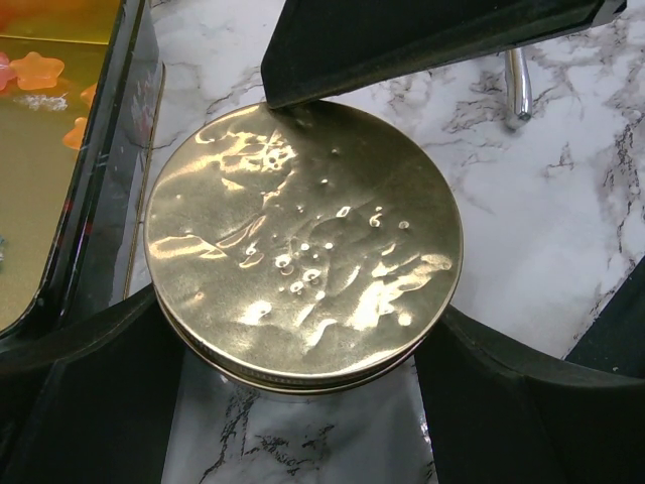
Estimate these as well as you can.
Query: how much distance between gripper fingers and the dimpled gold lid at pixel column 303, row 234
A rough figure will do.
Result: roughly 2 inches
